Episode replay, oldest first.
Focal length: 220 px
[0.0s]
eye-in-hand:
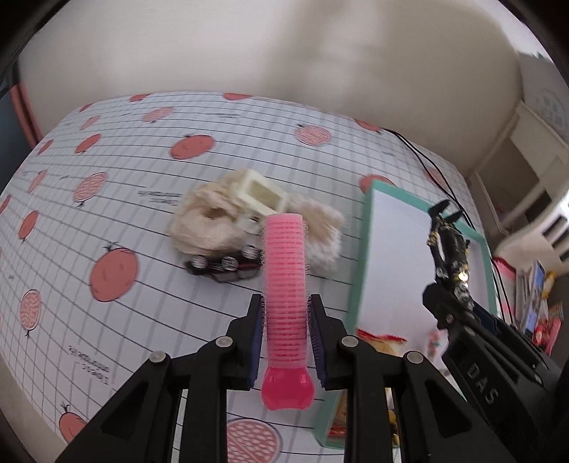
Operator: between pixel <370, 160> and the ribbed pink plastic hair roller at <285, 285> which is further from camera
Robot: Pixel <370, 160>
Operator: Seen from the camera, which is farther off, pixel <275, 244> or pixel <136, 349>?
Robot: Pixel <136, 349>
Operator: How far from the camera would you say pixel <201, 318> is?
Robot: About 0.181 metres
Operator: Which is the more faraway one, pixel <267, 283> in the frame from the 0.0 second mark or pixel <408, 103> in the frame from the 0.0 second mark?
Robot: Pixel <408, 103> in the frame from the 0.0 second mark
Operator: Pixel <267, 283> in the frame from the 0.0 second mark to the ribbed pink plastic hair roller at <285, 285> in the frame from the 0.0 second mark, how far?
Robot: About 0.010 metres
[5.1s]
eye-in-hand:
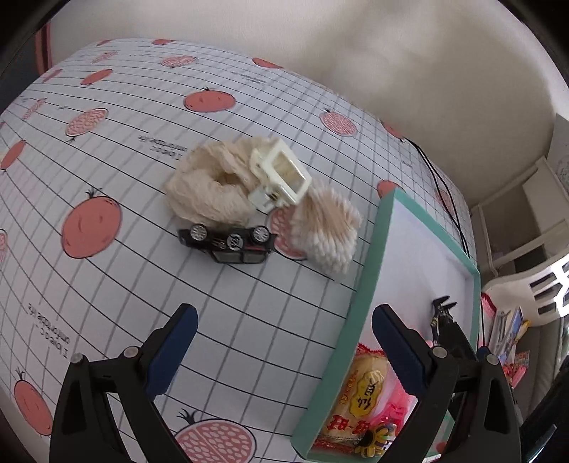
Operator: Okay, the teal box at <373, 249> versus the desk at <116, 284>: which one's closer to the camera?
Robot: The desk
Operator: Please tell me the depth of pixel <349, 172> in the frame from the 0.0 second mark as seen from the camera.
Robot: About 0.303 metres
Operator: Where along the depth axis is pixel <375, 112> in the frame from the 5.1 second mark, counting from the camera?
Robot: About 0.408 metres
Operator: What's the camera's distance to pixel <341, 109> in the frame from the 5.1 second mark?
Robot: About 0.333 metres
